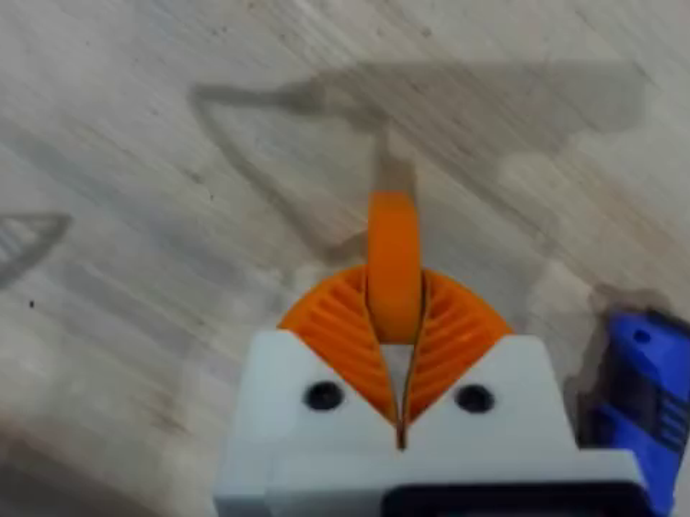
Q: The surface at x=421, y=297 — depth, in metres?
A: Estimated at 0.181 m.
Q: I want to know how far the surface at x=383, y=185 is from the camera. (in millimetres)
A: The surface at x=383, y=185 sits about 253 mm away.
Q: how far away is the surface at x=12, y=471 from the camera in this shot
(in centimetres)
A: The depth is 30.9 cm.
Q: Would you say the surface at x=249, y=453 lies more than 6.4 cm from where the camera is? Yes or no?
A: yes
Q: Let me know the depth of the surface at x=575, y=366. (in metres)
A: It's about 0.279 m away.
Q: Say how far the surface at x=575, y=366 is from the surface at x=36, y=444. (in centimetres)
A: Roughly 29.8 cm in a straight line.
